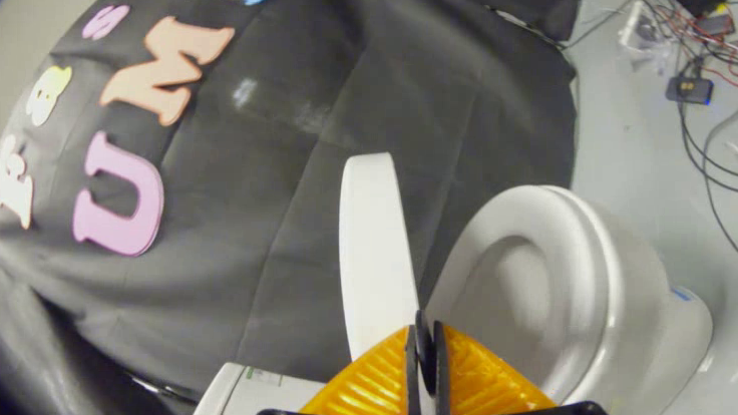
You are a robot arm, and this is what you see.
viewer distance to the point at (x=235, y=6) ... 712 millimetres
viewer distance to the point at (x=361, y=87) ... 769 millimetres
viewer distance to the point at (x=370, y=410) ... 82 millimetres
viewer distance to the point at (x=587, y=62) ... 798 millimetres
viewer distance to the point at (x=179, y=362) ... 583 millimetres
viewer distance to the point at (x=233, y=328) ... 633 millimetres
